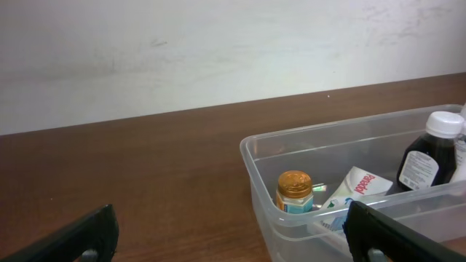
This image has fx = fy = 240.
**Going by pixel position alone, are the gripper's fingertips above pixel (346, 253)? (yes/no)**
yes

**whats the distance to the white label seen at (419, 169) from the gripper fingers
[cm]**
31.3

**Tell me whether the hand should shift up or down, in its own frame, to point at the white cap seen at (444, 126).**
down

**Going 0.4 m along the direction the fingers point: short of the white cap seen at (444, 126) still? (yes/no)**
no

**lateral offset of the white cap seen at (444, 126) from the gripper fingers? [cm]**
right: 23.9

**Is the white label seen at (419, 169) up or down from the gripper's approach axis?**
down

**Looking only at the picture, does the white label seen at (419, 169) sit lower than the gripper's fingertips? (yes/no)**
no

